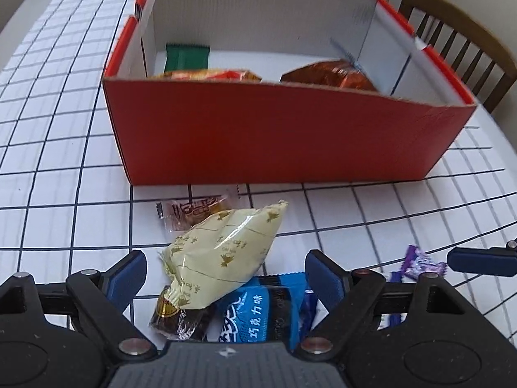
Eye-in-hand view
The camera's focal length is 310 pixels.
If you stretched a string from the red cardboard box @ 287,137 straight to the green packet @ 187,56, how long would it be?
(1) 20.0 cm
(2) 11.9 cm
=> 1
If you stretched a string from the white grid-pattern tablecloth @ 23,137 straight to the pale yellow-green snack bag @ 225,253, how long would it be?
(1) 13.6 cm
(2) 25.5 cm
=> 2
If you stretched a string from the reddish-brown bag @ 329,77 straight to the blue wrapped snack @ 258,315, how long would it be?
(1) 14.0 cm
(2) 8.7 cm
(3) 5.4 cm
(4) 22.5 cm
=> 4
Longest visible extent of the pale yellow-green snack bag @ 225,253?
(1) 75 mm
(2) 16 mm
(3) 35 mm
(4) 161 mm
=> 1
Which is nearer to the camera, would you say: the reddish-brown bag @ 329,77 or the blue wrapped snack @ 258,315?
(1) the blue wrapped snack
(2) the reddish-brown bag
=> 1
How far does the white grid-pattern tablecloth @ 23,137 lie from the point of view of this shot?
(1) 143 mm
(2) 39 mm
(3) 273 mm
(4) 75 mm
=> 3
